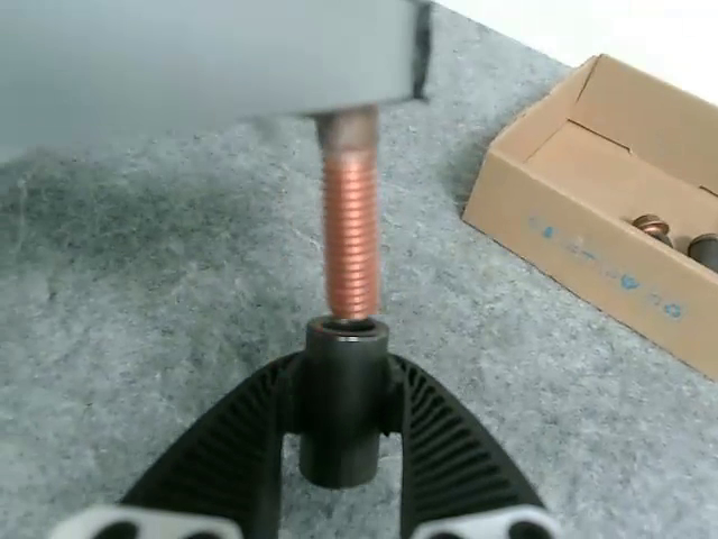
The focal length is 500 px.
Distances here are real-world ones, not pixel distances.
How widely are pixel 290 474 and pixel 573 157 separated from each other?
271 millimetres

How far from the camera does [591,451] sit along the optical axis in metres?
0.211

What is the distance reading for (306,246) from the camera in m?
0.262

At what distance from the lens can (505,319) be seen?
9.87 inches

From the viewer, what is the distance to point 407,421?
4.04 inches

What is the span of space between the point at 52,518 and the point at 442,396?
151 mm

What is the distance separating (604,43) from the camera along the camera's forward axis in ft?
1.322

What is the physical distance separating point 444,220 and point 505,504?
0.220 metres

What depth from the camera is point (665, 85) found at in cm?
31.5

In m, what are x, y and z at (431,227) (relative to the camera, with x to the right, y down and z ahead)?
(0.034, -0.024, 0.284)

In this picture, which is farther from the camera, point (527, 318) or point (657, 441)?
point (527, 318)

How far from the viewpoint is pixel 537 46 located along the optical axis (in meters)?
0.435

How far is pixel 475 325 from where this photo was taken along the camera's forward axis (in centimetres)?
24.6

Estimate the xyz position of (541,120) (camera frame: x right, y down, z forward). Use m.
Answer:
(0.102, -0.090, 0.306)

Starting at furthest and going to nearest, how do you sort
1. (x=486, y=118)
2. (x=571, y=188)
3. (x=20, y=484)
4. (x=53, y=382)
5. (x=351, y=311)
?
(x=486, y=118) → (x=571, y=188) → (x=53, y=382) → (x=20, y=484) → (x=351, y=311)

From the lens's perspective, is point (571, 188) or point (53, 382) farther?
point (571, 188)

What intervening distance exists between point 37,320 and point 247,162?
0.136 metres

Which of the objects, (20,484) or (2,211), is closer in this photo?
(20,484)

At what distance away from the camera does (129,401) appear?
0.200 meters

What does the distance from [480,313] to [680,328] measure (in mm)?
92

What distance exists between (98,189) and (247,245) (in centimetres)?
8.6

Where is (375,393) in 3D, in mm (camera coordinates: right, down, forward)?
(1, 28, 116)

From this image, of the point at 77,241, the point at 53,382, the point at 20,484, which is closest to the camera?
the point at 20,484
